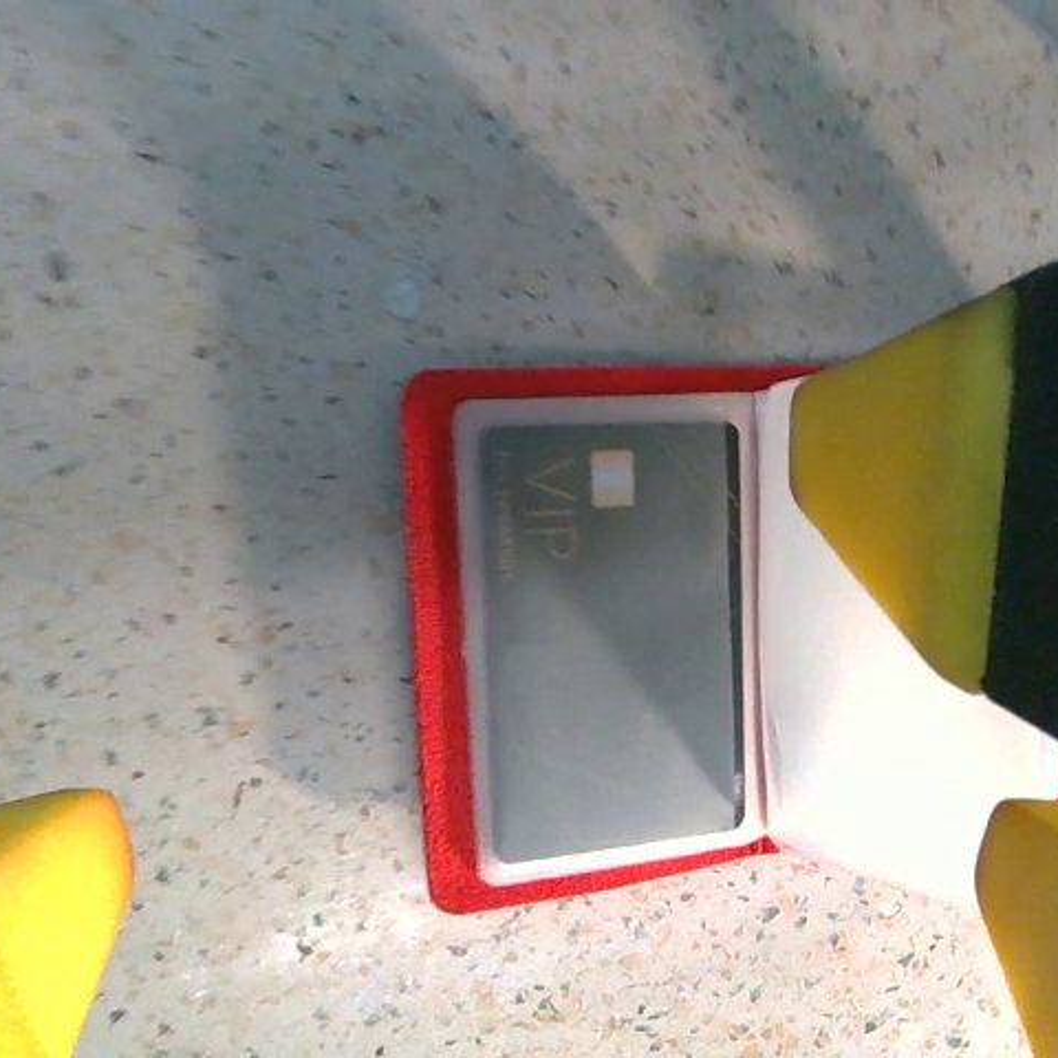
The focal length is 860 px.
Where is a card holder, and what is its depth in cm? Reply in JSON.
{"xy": [662, 688], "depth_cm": 17.4}
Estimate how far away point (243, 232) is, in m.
0.16
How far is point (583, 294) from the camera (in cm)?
17.7
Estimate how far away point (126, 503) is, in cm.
16.3
